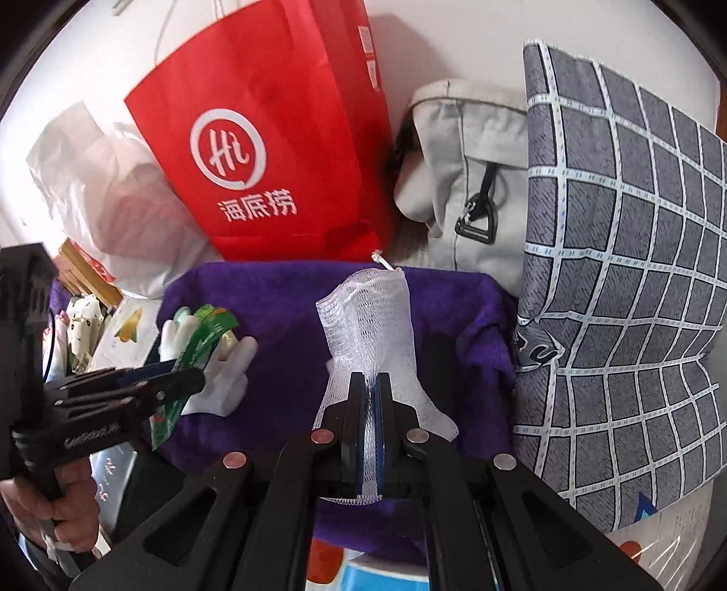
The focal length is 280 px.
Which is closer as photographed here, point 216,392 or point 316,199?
point 216,392

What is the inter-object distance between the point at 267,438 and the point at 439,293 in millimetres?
183

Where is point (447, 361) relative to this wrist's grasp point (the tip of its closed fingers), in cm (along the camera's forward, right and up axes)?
(4.6, 5.0, 0.2)

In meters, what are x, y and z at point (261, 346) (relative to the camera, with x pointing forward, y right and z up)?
(0.251, -0.102, -0.035)

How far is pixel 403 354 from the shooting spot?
139mm

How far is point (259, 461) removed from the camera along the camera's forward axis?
69 mm

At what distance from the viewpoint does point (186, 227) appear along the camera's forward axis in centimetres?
30.6

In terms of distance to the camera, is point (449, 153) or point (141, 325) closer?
point (449, 153)

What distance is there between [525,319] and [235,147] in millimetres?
254

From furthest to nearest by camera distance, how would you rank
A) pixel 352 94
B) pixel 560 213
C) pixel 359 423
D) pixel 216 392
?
pixel 216 392
pixel 352 94
pixel 560 213
pixel 359 423

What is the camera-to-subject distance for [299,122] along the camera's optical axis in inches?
6.60

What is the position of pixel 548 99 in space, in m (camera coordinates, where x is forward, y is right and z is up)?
(0.093, 0.094, 0.110)

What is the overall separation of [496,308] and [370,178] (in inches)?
5.72

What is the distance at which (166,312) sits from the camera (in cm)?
26.4

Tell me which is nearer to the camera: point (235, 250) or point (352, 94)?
point (352, 94)

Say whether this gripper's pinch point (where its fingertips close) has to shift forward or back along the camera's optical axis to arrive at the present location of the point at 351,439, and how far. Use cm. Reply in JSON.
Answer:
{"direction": "back", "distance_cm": 5.2}

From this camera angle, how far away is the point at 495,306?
18.7 centimetres

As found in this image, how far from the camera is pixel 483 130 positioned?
0.507 ft

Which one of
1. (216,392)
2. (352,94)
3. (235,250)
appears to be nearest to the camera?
(352,94)

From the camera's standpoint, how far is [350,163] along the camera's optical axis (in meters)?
0.20

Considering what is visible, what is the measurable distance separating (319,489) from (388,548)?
0.10 metres

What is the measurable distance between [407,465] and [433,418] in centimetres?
7.0

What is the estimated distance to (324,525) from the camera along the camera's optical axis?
0.13 metres

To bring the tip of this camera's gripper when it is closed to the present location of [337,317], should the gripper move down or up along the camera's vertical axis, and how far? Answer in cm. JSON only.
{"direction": "up", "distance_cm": 3.3}

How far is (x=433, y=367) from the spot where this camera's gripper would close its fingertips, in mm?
59

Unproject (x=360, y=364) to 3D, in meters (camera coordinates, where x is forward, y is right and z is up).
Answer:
(0.133, -0.005, -0.027)

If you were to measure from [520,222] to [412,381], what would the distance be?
14.0 centimetres
